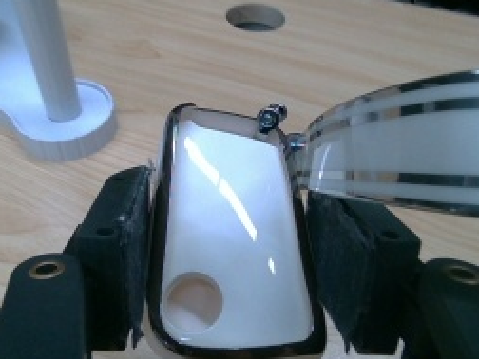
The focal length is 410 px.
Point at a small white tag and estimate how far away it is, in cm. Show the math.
Pixel: (230, 245)
Edge pixels: (153, 231), (303, 231)
Size in the image = 303 - 153 = 150 px
Actual size: about 3.5 cm
Distance = focal length * actual size / size in the image = 410 * 3.5 / 150 = 9.6 cm
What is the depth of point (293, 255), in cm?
9.2
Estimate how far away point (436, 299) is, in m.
0.063
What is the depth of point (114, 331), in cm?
7.8
